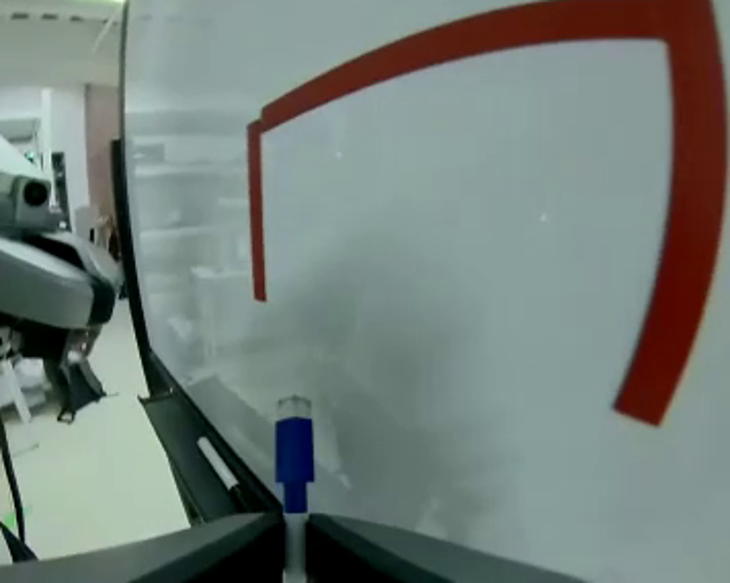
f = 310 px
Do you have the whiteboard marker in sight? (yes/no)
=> yes
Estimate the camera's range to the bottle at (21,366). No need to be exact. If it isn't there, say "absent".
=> absent
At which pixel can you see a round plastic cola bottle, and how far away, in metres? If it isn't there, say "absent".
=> absent
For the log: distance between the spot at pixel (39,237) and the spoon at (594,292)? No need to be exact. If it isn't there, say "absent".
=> absent
